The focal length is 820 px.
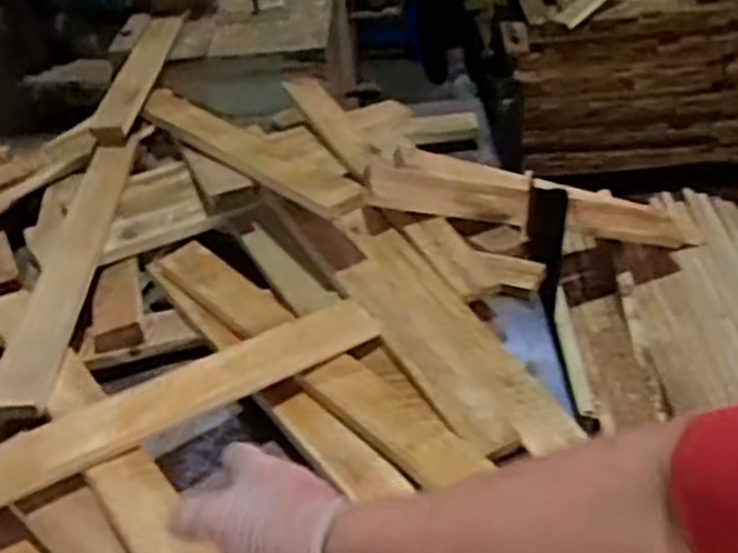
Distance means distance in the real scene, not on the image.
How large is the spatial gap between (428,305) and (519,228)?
0.712ft

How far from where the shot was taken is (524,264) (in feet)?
3.134

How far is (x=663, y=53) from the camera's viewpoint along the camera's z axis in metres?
2.107

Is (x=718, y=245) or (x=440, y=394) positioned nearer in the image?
(x=440, y=394)

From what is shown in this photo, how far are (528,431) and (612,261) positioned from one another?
0.560 m

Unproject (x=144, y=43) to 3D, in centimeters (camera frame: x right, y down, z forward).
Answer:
(-37.2, -38.6, 133.0)

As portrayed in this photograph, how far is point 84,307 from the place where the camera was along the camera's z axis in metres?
0.886

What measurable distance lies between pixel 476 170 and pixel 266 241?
0.974 feet

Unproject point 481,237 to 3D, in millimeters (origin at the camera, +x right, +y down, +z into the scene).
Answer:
(137, -49, 1003)

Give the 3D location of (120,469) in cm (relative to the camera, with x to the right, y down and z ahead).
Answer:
(-20.4, 15.8, 66.6)

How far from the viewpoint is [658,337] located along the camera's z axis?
112.2 cm

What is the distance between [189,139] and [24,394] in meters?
0.482

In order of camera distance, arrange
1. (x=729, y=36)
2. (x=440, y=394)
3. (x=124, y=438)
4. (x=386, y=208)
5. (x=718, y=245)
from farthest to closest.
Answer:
(x=729, y=36), (x=718, y=245), (x=386, y=208), (x=440, y=394), (x=124, y=438)

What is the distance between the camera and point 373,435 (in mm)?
732

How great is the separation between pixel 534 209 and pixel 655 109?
1.391m

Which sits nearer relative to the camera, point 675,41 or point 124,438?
point 124,438

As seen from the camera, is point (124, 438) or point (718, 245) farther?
point (718, 245)

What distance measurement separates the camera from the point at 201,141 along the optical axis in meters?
1.083

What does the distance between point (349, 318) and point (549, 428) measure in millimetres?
215

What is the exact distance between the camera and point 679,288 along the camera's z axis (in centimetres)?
119.6

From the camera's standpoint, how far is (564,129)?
7.392ft

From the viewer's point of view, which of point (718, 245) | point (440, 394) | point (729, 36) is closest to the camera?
point (440, 394)

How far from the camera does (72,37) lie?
1.610 metres
